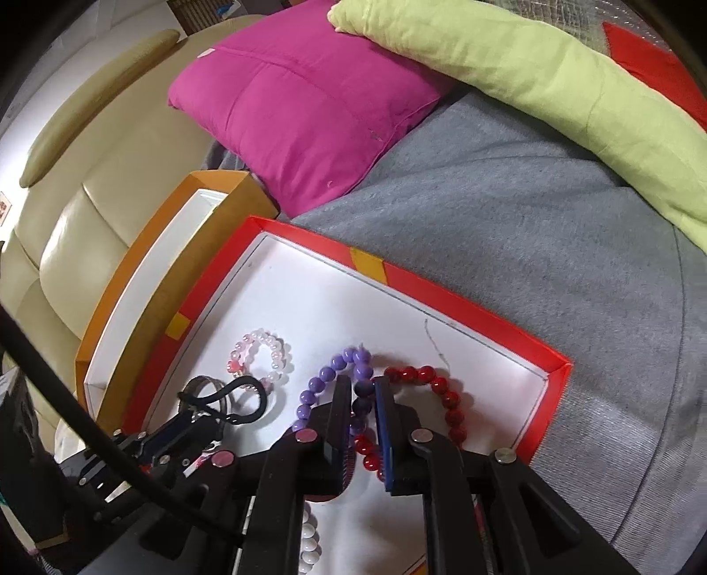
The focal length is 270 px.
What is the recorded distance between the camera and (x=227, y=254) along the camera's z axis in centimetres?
22.4

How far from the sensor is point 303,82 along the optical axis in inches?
8.01

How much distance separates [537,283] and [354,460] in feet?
0.49

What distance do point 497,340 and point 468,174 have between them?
0.15 metres

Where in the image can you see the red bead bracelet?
[444,398]

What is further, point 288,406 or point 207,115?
point 207,115

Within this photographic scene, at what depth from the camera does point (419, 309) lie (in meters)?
0.16

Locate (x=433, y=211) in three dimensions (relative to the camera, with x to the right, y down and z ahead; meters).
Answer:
(0.059, -0.077, 0.194)

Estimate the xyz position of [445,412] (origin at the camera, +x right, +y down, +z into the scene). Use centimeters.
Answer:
(4.4, 5.1, 12.6)

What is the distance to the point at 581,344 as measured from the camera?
11.9 centimetres

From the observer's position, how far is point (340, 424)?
80 millimetres

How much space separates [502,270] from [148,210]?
1.557 feet

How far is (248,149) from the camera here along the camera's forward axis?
0.23 metres

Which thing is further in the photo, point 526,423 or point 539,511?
point 526,423

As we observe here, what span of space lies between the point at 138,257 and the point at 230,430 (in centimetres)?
31.2

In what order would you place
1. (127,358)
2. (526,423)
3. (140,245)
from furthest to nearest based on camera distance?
(140,245)
(127,358)
(526,423)

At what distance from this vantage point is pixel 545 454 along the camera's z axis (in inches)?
4.01

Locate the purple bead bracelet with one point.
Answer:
(329, 389)

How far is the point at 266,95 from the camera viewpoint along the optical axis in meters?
0.21
